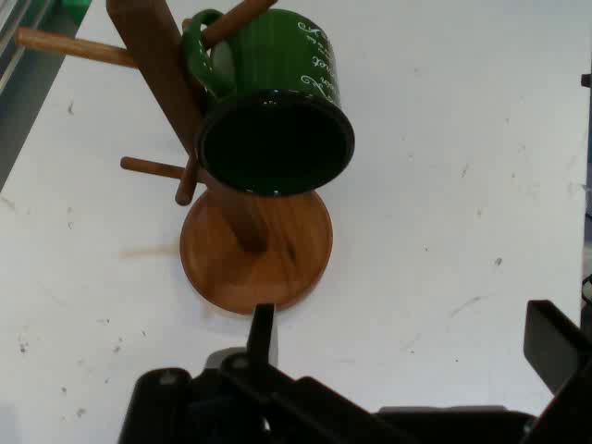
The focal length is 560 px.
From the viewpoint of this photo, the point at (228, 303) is 0.520 m away.
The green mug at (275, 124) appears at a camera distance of 0.331 m.
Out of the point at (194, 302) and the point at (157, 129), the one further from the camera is the point at (157, 129).
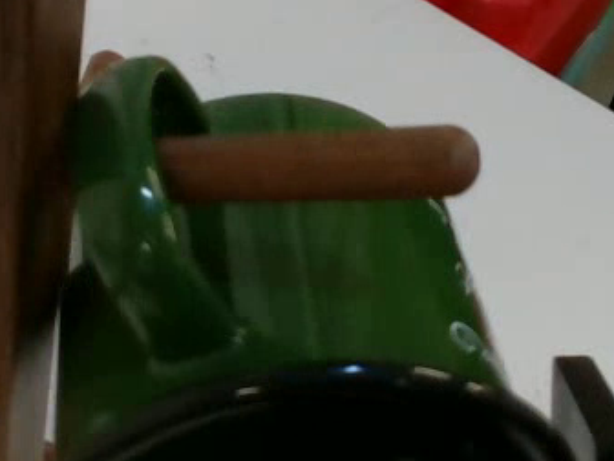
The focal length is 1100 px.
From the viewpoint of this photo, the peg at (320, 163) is 0.139 m away.
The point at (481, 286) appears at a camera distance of 0.532 m.
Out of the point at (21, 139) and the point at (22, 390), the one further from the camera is the point at (22, 390).
